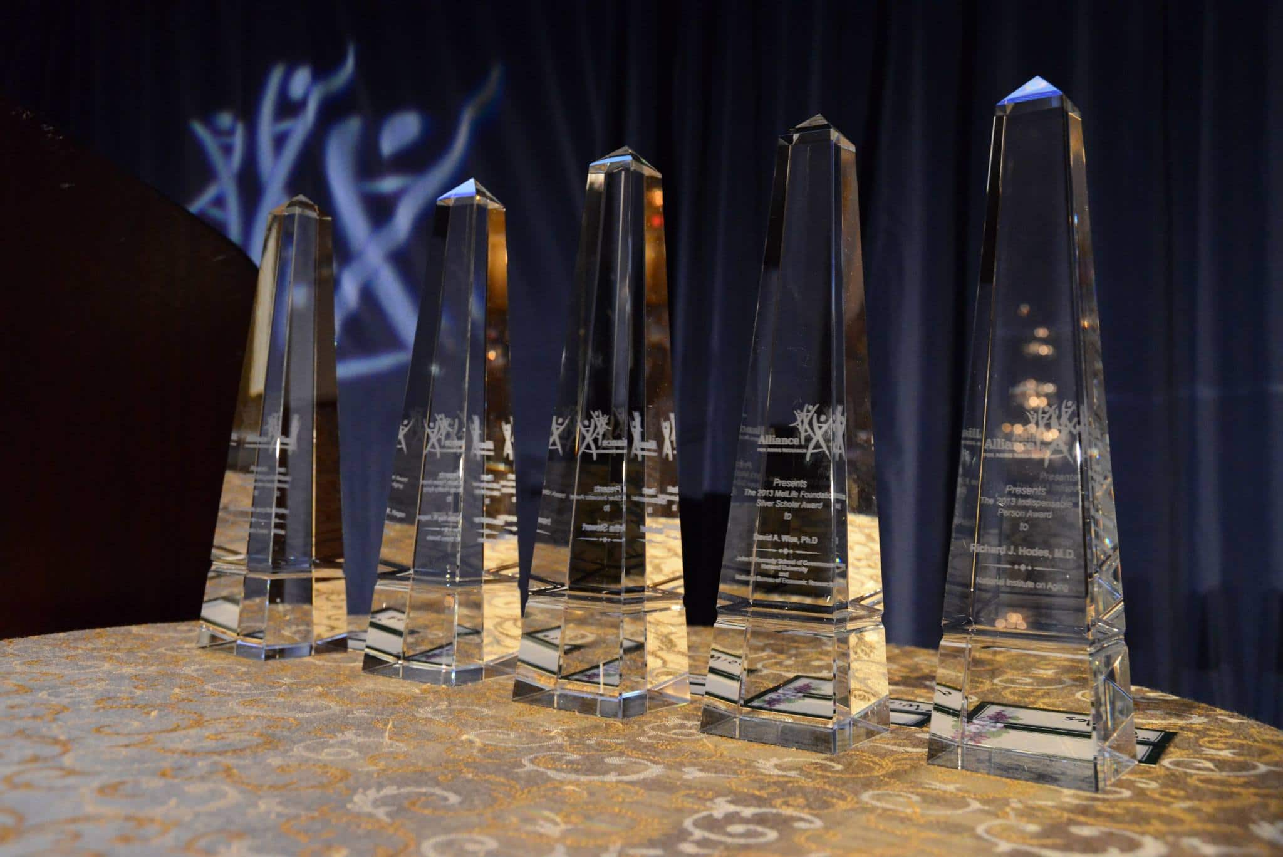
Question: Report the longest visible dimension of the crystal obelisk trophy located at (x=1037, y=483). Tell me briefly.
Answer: Maybe 0.299 m.

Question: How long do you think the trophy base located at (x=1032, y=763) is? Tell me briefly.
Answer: About 0.084 m, I think.

